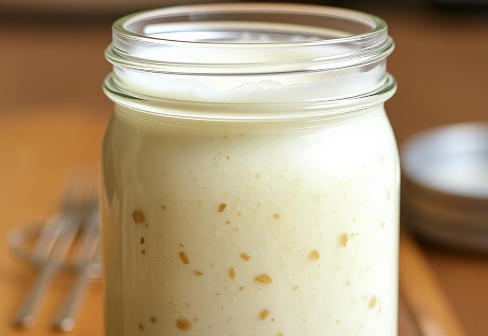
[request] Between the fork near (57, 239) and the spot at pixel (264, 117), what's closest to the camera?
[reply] the spot at pixel (264, 117)
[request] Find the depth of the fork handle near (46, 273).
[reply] ~23 inches
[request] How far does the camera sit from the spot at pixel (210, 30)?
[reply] ~19 inches
